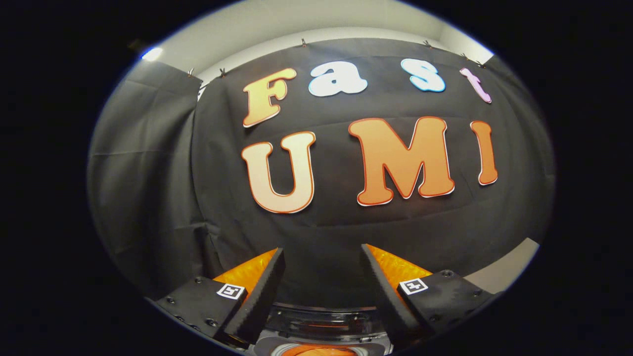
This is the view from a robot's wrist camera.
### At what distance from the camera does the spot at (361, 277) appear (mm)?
527 mm

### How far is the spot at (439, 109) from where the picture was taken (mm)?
464 mm

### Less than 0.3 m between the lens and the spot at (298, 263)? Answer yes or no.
no

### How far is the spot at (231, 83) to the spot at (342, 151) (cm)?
91.3 cm

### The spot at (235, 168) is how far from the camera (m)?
0.670 m

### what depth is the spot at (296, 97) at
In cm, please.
60.7 cm

